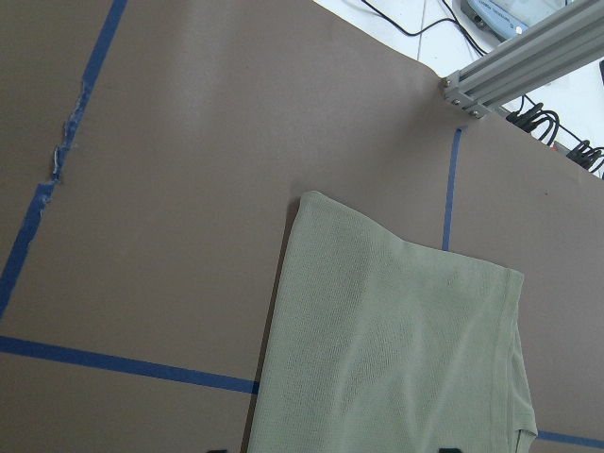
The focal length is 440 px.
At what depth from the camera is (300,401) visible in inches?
14.98

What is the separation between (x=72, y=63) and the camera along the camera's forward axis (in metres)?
0.344

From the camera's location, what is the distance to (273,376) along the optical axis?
0.374 m

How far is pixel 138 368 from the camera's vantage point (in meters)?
0.327

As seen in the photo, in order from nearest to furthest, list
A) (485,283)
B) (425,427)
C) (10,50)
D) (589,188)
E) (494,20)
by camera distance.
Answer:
(10,50)
(425,427)
(485,283)
(589,188)
(494,20)

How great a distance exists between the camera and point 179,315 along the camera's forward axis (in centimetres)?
34.9

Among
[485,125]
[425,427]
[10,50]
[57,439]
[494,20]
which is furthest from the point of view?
[494,20]

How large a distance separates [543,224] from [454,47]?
0.345 meters

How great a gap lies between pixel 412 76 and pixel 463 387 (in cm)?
36.4

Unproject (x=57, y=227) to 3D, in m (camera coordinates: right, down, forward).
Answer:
(-0.178, -0.001, 0.318)

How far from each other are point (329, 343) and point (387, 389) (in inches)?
3.18

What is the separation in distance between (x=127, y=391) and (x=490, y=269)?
0.423 meters

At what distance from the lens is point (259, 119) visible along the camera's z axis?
0.417 metres

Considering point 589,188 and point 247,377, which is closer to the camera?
point 247,377

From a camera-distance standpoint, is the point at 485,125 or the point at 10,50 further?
the point at 485,125

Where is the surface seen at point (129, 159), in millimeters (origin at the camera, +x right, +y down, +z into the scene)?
(-139, -56, 352)

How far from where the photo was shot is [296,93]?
44.5 centimetres

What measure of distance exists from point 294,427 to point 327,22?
0.413m

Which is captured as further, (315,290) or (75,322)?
(315,290)

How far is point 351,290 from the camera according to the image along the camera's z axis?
1.422ft

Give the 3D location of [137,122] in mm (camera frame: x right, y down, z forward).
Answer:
(-136, -88, 361)

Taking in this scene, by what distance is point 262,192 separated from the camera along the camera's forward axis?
1.330ft

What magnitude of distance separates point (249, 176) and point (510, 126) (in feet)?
1.345
